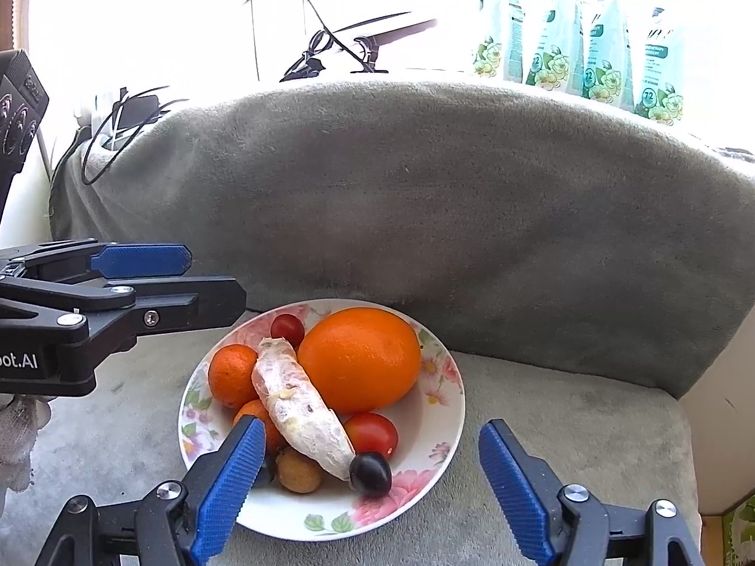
Before I do anything, I need to know how wide the peeled pale fruit segment is. (Unit: meters)
Answer:
0.028
Estimate the real-world distance between the floral white plate near (439,425) and the dark grape near (369,473). (Unit: meters)
Answer:
0.053
How far from the peeled pale fruit segment near (305,408) is the small brown fruit near (300,470)? (Unit: meters)
Answer:
0.034
